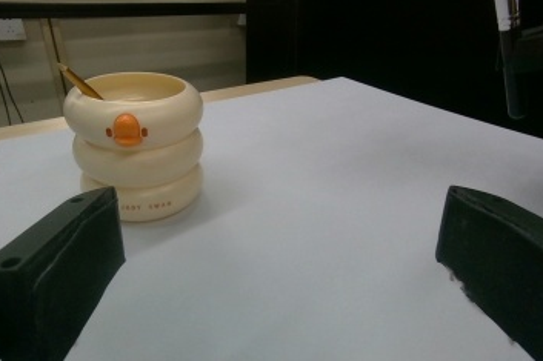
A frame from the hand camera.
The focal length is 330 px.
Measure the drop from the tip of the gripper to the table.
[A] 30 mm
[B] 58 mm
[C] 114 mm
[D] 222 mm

C

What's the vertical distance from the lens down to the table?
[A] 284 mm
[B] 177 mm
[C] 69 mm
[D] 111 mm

B

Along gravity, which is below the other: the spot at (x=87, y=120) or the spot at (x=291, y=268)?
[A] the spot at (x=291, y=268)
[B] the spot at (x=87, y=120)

A

